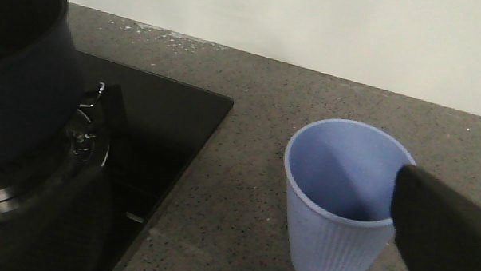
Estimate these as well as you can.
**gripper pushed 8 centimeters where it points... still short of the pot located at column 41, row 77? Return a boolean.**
true

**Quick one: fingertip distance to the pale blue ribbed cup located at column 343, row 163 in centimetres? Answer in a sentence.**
The pale blue ribbed cup located at column 343, row 163 lies roughly 18.5 centimeters from the fingertips.

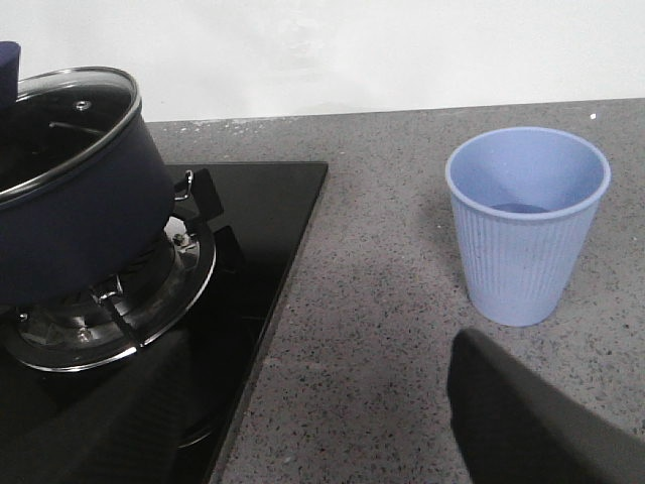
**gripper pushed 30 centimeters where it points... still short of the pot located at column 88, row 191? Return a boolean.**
false

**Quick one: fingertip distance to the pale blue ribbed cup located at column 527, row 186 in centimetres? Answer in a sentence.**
The pale blue ribbed cup located at column 527, row 186 lies roughly 24.5 centimeters from the fingertips.

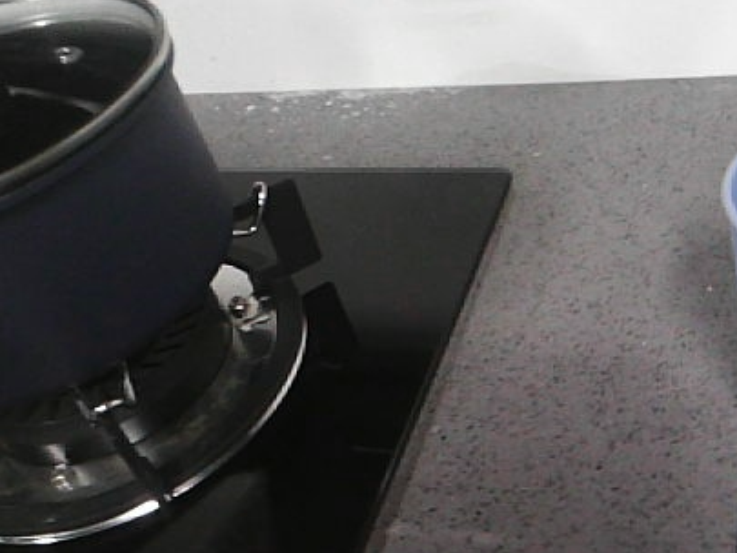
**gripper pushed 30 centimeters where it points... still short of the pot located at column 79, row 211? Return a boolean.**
false

